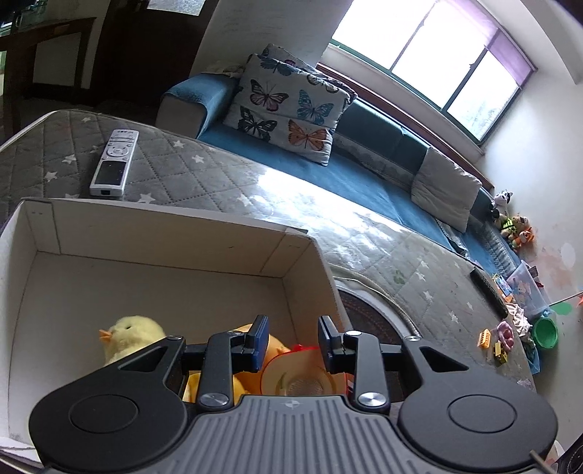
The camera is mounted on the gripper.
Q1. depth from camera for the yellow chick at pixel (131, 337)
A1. About 0.142 m.

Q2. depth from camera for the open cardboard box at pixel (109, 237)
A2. About 0.194 m.

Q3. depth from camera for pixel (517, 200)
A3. About 1.821 m.

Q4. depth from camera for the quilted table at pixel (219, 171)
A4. About 0.393 m.

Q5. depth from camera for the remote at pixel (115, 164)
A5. About 0.283 m.

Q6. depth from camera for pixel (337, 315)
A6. About 0.214 m.

